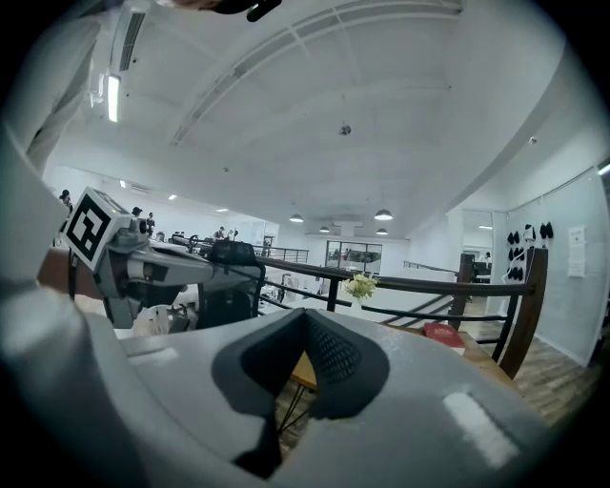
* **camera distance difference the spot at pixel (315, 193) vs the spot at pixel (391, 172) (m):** 1.66
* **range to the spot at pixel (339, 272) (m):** 1.01
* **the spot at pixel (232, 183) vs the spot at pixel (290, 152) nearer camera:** spot at pixel (290, 152)
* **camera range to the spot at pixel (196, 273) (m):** 0.15
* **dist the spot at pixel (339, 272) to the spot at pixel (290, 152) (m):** 3.27
